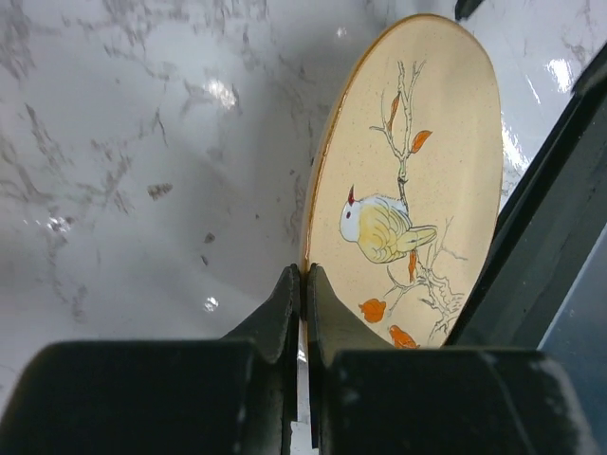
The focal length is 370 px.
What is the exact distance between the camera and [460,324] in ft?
1.010

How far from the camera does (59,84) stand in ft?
0.477

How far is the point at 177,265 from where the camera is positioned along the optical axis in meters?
0.182

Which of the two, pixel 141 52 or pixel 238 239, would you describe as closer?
pixel 141 52

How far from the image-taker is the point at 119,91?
0.512 feet

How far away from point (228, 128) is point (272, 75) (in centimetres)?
3.6

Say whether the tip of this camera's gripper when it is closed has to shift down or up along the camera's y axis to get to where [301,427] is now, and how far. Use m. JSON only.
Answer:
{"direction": "down", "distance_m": 0.032}

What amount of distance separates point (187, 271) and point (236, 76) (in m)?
0.099

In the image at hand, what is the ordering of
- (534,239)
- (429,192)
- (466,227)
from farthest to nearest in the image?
1. (534,239)
2. (466,227)
3. (429,192)

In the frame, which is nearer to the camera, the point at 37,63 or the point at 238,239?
the point at 37,63

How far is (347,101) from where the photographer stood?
15.4 centimetres

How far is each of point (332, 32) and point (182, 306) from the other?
16.5 cm

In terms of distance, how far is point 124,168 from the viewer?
0.533 feet

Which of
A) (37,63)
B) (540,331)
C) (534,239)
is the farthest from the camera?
(540,331)

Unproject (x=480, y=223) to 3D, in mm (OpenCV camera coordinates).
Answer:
(123, -4, 265)

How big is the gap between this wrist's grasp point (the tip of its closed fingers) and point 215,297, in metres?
0.068

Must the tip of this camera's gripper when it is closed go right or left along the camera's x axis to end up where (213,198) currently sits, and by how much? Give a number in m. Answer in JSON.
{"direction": "left", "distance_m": 0.046}

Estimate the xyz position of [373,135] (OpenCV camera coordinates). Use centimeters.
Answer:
(3.1, -4.5, 17.7)

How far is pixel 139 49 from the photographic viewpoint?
157mm

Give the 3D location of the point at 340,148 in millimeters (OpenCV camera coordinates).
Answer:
(14, -35, 162)

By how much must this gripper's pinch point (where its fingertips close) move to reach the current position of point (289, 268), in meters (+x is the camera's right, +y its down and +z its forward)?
(-0.005, -0.004, -0.013)

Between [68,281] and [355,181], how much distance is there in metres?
0.135

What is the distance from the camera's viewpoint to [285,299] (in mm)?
104

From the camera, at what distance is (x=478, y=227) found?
0.265 m

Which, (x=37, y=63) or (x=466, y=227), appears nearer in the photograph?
(x=37, y=63)

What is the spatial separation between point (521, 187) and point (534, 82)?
0.278 feet
